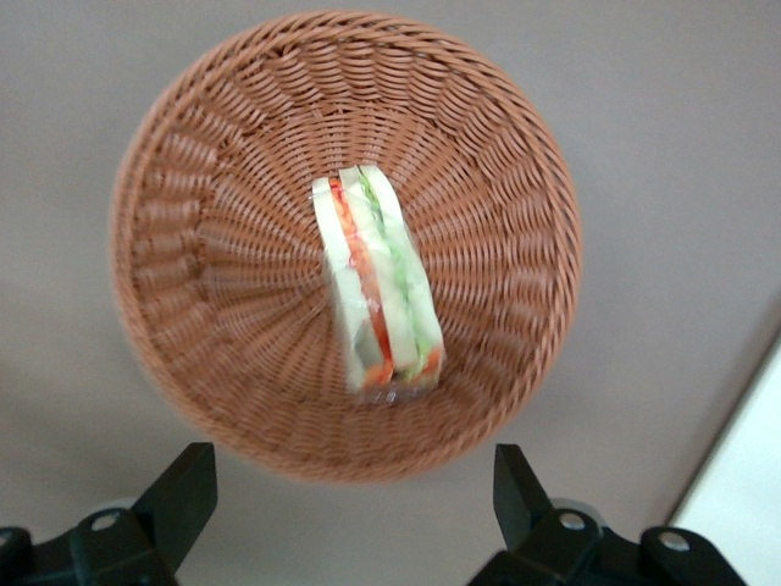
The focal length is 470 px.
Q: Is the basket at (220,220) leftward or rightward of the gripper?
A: Pretty sure it's left.
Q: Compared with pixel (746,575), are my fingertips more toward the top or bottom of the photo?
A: The fingertips are closer to the top edge than pixel (746,575).
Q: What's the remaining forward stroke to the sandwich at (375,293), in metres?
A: That'd be 0.088 m.
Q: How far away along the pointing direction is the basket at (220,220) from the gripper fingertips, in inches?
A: Still 7.4 in.
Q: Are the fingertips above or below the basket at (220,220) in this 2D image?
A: In the 2D image, the fingertips are below the basket at (220,220).
